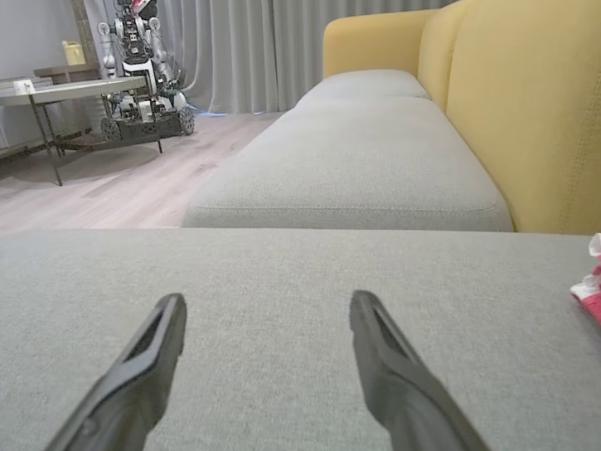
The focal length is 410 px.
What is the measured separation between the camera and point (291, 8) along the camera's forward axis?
10.475 ft

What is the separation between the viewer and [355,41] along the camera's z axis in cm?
248.3

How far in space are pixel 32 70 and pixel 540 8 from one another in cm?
302.7

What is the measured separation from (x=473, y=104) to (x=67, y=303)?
950mm

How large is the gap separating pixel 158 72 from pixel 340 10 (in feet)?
4.70

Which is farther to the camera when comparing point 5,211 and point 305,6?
point 305,6

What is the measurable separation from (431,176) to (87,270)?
53.8 centimetres

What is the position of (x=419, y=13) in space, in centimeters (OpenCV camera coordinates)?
(65.2, -116.7, 236.7)

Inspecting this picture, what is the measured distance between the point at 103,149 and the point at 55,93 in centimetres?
60.4

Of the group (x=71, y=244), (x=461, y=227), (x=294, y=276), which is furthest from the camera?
(x=461, y=227)

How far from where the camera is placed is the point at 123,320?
326 millimetres

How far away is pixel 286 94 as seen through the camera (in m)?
3.45

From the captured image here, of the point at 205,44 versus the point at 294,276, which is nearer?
the point at 294,276

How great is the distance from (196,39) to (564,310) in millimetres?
3641

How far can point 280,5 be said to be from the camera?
320.2 cm

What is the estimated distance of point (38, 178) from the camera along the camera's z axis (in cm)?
215.4

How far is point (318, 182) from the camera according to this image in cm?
70.1

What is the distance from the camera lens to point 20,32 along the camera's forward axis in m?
2.53

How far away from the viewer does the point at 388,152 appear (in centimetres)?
81.0

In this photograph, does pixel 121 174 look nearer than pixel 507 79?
No

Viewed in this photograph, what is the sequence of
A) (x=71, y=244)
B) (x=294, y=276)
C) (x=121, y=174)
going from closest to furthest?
(x=294, y=276)
(x=71, y=244)
(x=121, y=174)

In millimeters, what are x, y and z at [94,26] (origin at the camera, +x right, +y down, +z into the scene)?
(-1539, -1491, 2982)

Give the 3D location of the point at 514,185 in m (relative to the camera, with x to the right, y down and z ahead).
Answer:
(0.328, -0.061, 0.670)
